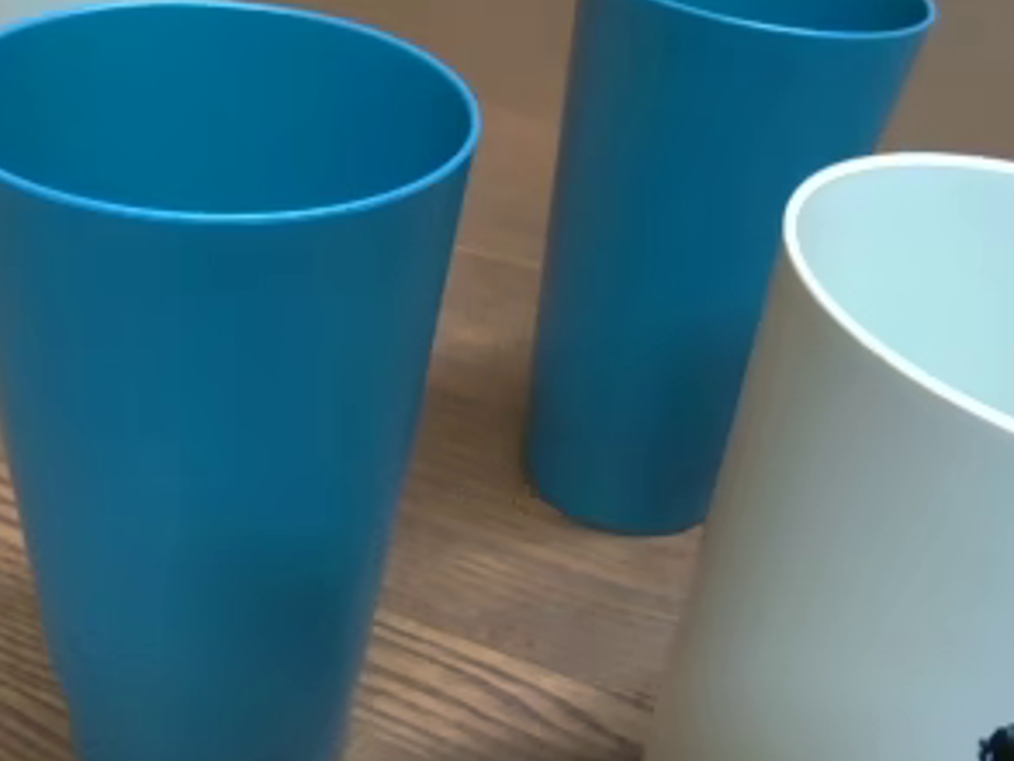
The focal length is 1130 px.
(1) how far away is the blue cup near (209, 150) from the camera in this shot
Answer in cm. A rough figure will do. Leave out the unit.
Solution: 24
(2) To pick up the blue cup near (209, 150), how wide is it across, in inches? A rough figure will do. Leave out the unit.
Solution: 3
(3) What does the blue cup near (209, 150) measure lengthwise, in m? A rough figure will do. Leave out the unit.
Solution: 0.17
